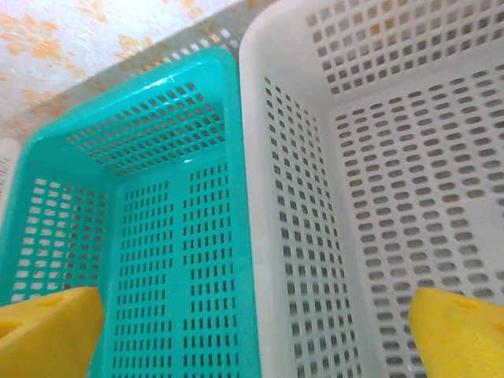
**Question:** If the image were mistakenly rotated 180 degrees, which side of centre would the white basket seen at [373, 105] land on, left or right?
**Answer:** left

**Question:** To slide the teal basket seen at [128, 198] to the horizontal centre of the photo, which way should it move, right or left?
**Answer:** right

